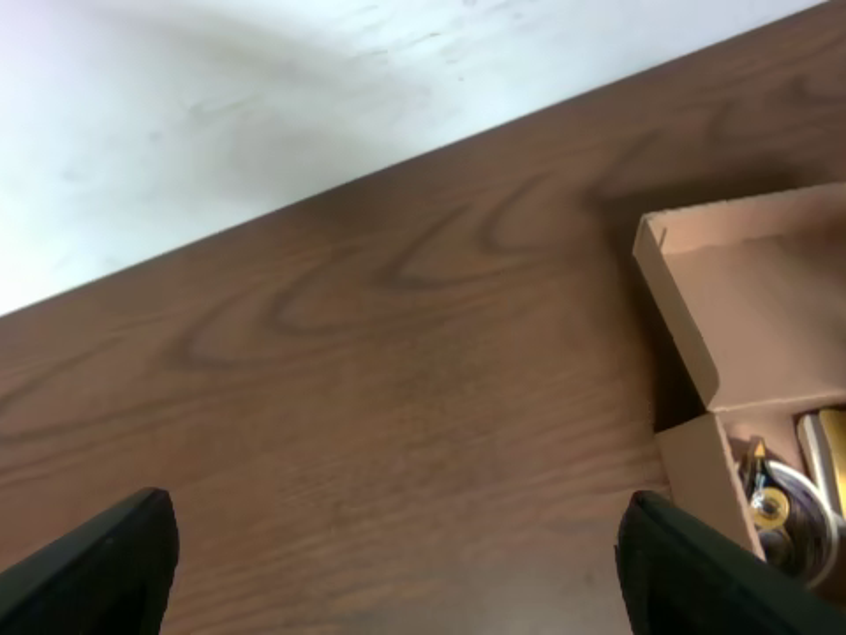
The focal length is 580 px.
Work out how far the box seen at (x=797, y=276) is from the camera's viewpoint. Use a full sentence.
From the viewpoint of this photo, the box is 16.5 in away.

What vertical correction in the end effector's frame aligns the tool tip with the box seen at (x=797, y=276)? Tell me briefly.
Shift 3.3 in down.

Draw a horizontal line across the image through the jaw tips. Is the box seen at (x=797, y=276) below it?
No.

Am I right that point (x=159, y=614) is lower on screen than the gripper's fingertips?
Yes.

